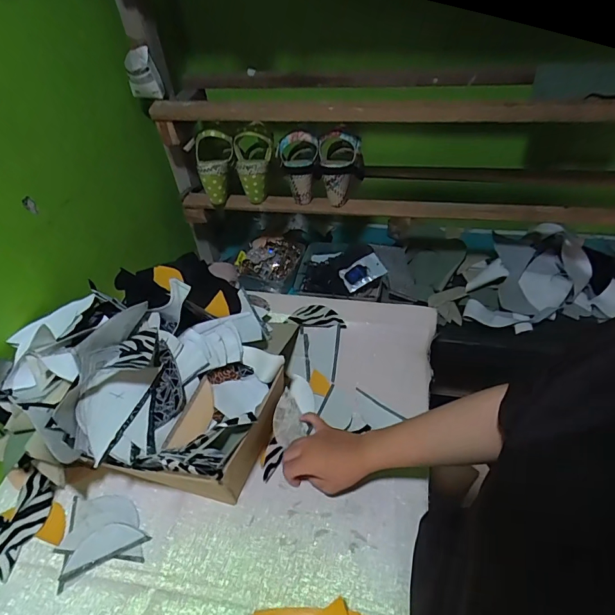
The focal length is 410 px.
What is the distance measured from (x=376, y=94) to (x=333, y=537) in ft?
2.394

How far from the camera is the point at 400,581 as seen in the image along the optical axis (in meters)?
0.495

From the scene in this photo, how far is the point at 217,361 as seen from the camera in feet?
1.906

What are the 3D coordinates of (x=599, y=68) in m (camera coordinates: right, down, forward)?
(0.414, -0.339, 0.584)

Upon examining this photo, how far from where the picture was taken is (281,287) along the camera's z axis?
3.268 feet

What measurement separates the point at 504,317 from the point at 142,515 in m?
0.773

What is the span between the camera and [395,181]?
3.023ft

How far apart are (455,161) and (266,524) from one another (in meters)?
0.871

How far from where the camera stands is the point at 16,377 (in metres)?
0.558

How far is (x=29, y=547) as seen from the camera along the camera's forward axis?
53.5 centimetres

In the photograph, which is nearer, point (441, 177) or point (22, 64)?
point (22, 64)

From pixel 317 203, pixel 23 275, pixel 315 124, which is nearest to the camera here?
pixel 23 275

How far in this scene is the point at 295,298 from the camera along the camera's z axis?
0.835 meters

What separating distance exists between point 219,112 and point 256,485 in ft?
1.958

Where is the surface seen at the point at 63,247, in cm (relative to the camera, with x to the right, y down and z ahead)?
(-39.9, -9.8, 67.5)

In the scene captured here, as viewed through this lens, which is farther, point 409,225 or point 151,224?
point 409,225

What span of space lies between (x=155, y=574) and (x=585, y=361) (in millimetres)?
535

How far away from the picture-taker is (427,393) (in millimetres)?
684

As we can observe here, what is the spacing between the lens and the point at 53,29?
0.612 metres

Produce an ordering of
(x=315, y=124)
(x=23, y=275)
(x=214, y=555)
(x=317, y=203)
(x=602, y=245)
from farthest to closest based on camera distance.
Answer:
(x=602, y=245), (x=317, y=203), (x=315, y=124), (x=23, y=275), (x=214, y=555)

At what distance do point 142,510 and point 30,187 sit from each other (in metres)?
0.484

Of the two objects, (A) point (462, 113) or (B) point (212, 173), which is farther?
(B) point (212, 173)

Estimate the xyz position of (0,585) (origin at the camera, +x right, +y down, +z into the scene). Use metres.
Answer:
(-0.379, 0.343, 0.510)
